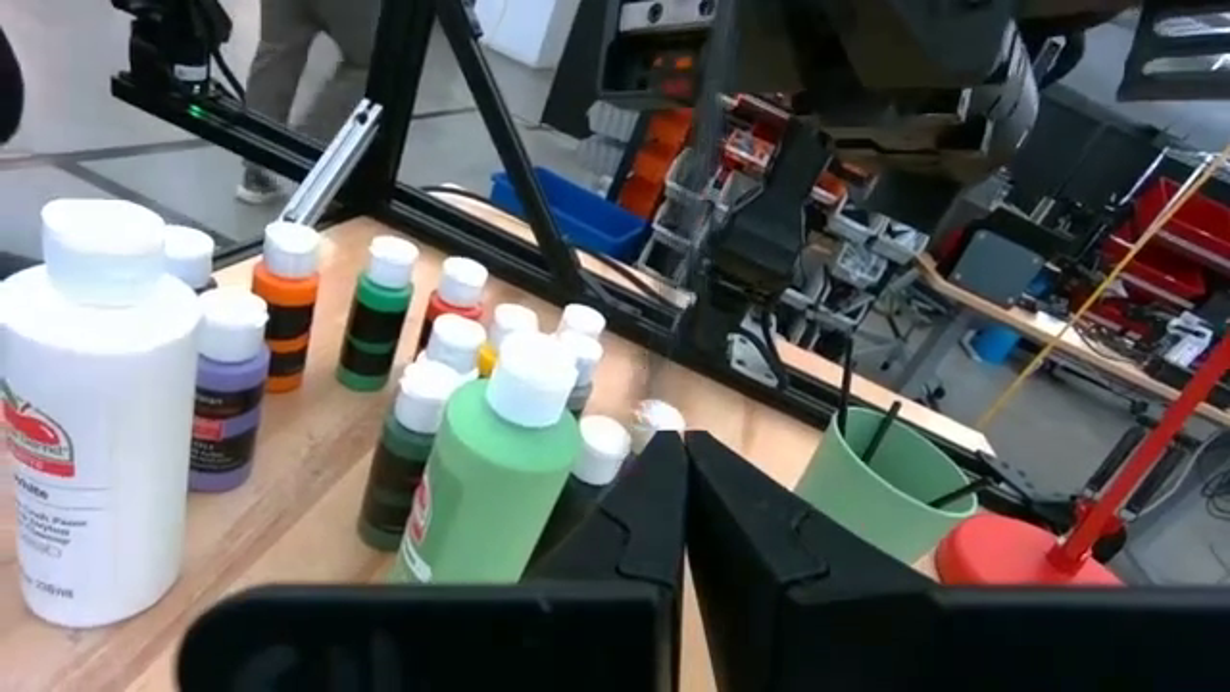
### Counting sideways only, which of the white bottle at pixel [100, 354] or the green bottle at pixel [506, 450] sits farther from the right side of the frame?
the white bottle

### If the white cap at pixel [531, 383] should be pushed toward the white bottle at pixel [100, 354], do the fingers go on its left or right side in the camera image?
right

